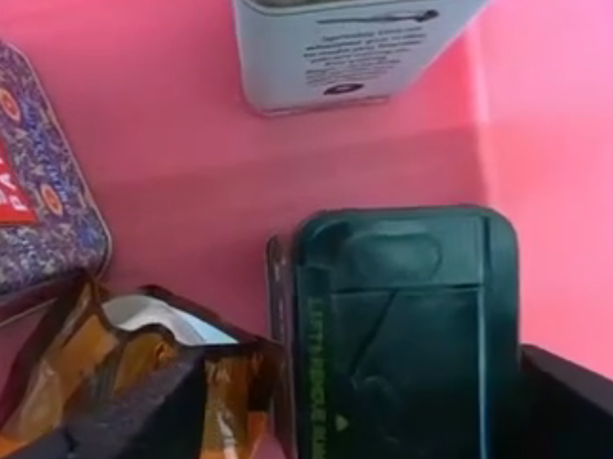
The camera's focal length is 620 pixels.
Q1. Tell me which of the black tin near (407, 389) and the pink bin near (600, 143) is more distant from the lens. Return JSON.
A1. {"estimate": "pink bin"}

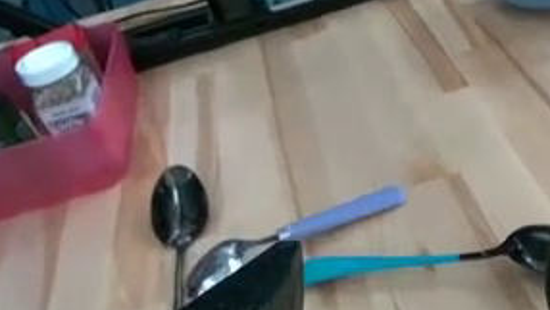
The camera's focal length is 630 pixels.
Q2. Tell me which of point (447, 85) and point (460, 309) is more distant from the lens. Return JSON.
A2. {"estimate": "point (447, 85)"}

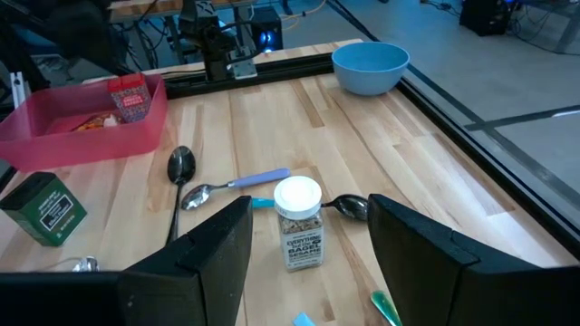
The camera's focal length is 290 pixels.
Q3. Tell me which of point (374, 81) and the white-capped spice jar near (299, 222) is more distant from the lens. Return JSON.
A3. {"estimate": "point (374, 81)"}

